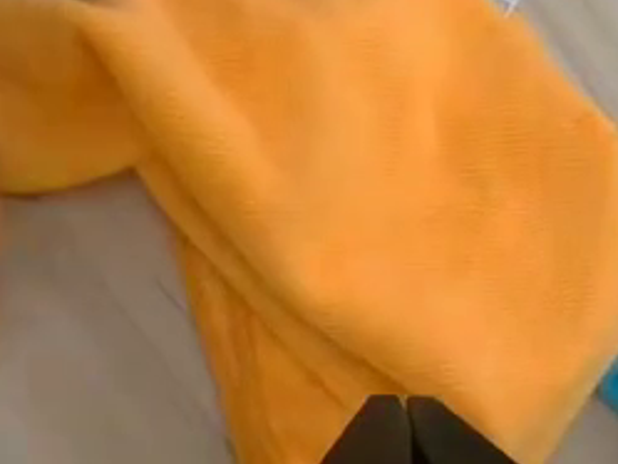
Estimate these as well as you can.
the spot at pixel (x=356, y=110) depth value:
260 millimetres
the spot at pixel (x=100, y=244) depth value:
266 millimetres
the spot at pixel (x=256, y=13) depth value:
257 millimetres
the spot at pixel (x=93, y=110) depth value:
249 millimetres
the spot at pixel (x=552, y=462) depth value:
292 millimetres
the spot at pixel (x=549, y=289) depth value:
271 millimetres
